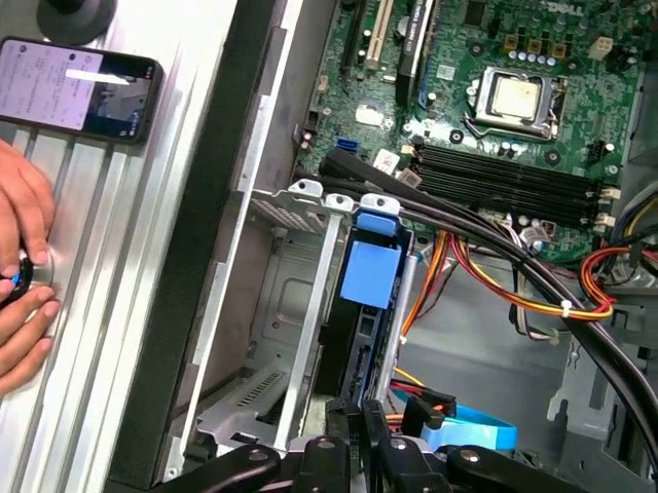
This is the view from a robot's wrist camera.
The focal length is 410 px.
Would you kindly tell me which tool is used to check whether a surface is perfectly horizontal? A spirit level.
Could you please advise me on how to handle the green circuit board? Please hold it by its edges with the power disconnected, and ground yourself first to avoid static damage.
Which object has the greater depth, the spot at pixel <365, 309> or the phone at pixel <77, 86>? the phone
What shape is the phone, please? The phone is a rectangle with rounded corners.
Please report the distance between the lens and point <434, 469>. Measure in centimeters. 10.4 centimetres
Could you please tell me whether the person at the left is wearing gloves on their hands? No, the person's hands are bare.
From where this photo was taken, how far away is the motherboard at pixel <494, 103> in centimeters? 31.9 centimetres
